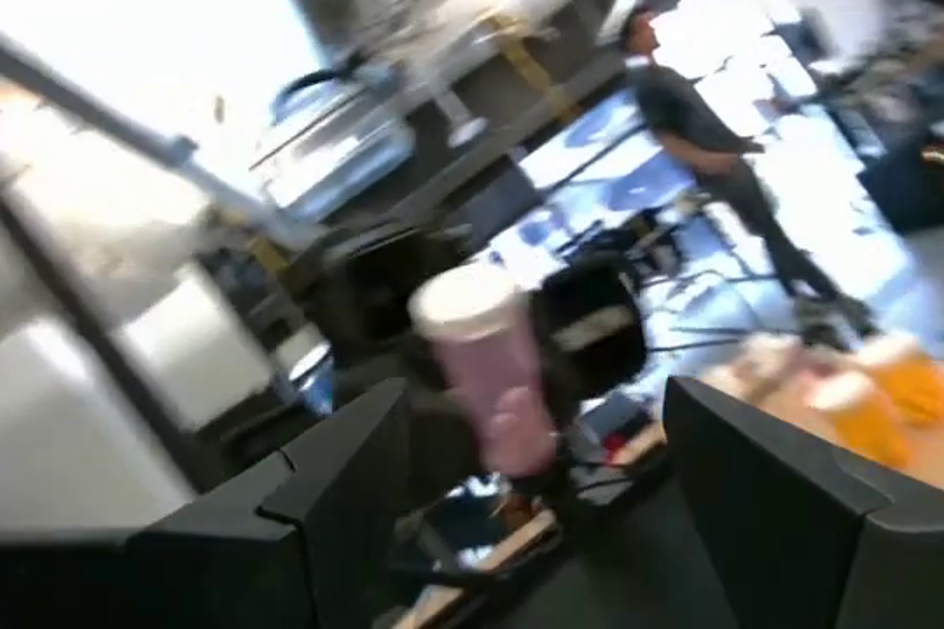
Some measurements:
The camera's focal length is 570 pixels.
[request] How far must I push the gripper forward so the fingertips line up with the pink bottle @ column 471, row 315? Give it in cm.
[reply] 3.6 centimeters
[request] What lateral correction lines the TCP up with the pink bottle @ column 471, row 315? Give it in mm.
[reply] left: 17 millimeters
